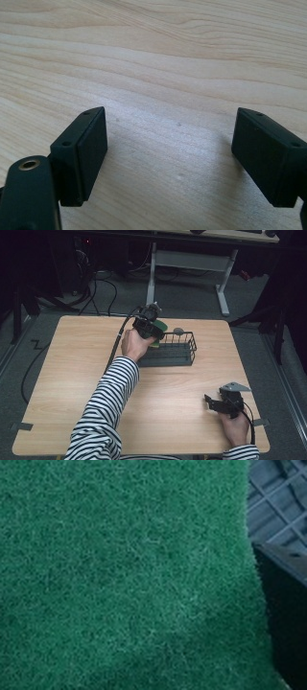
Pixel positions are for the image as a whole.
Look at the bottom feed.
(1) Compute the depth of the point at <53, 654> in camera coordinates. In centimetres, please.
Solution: 7.0 centimetres.
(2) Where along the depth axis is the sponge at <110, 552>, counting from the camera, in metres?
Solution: 0.072 metres.
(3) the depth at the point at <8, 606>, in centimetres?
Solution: 7.0 centimetres.
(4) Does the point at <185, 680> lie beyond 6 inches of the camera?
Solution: No.
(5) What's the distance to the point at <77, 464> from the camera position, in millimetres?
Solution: 69 millimetres.
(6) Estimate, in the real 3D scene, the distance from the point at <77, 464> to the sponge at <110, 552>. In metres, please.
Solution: 0.017 metres.
